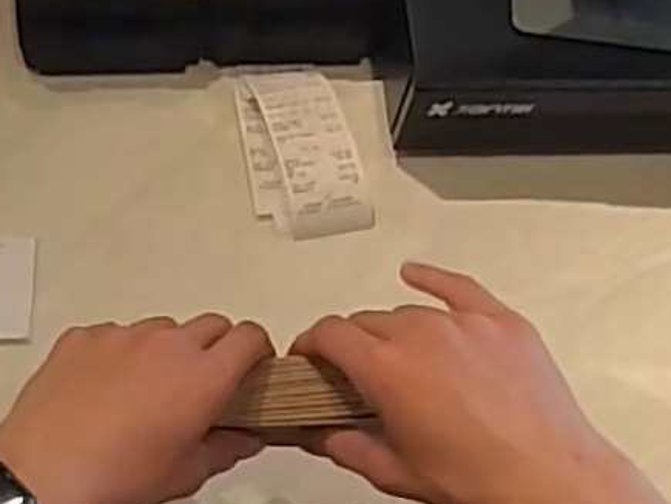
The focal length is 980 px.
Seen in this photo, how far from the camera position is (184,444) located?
1.376 ft

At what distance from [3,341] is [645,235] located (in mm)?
449

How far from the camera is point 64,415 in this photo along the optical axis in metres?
0.400

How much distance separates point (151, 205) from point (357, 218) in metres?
0.141

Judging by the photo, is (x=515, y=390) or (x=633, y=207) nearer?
(x=515, y=390)

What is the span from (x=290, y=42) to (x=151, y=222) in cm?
17.0

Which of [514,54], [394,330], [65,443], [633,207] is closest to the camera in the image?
[65,443]

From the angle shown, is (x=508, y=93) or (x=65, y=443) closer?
(x=65, y=443)

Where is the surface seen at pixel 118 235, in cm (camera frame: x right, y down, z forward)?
(-14.8, -1.2, 65.9)

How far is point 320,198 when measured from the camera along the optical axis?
67.1 cm

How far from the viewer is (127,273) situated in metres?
0.647

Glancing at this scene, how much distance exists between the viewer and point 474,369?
0.415 meters

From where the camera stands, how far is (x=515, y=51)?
0.663m

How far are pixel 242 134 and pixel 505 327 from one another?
316 millimetres

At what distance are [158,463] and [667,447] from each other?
37.1 cm

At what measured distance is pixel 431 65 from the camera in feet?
2.133

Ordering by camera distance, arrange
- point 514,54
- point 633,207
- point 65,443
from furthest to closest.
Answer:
point 633,207
point 514,54
point 65,443

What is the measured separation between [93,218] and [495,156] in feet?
0.945

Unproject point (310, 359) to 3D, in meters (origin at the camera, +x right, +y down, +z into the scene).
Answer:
(-0.012, 0.052, 0.473)

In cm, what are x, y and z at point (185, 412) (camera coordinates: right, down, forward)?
(-6.5, 7.0, 42.2)

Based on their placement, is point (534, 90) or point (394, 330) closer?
point (394, 330)

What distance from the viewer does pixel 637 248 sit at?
719 millimetres

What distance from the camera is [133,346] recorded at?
0.437 m
